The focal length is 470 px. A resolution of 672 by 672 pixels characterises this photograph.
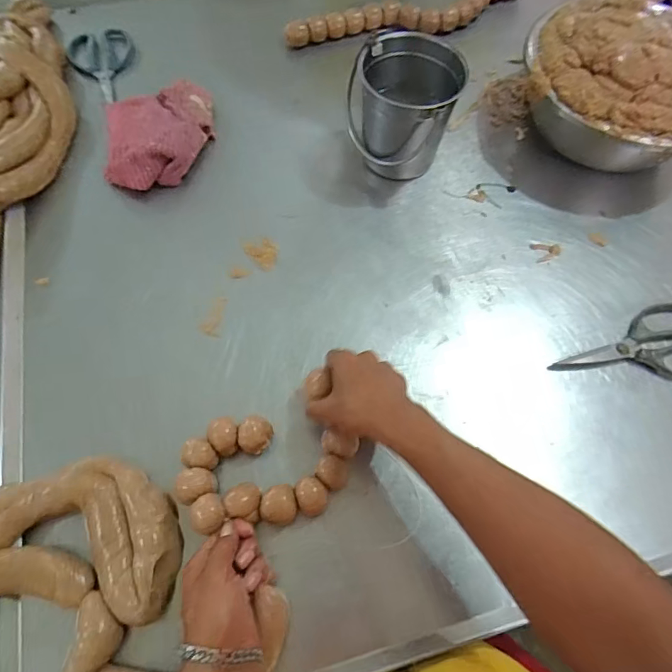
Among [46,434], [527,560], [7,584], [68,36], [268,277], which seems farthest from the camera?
[68,36]

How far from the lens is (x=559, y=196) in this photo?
0.725m

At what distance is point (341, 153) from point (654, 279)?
447 mm

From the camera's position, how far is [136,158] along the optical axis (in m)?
0.610

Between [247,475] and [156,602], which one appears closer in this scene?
[156,602]

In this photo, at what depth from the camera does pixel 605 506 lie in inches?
19.38

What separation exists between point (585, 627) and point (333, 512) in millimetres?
254

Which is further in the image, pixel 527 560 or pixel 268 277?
pixel 268 277

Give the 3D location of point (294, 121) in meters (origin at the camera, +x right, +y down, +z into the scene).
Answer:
(-0.059, -0.305, 0.664)

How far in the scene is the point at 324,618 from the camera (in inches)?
19.34

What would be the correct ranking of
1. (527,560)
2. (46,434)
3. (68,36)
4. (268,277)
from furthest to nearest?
1. (68,36)
2. (268,277)
3. (46,434)
4. (527,560)

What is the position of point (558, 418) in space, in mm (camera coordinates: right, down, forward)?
(252, 93, 528)

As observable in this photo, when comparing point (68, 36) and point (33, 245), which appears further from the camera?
point (68, 36)

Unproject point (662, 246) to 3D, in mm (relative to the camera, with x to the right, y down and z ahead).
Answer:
(434, -119, 619)

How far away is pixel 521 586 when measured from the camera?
32.1 cm

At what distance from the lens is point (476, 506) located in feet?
1.129

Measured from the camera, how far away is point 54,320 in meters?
0.550

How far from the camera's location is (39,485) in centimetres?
46.0

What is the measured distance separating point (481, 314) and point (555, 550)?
1.048ft

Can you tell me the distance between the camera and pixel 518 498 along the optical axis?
33.1cm

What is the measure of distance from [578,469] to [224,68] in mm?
774

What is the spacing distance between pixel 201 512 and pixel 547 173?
0.670 m

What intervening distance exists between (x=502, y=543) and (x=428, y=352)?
0.258 m
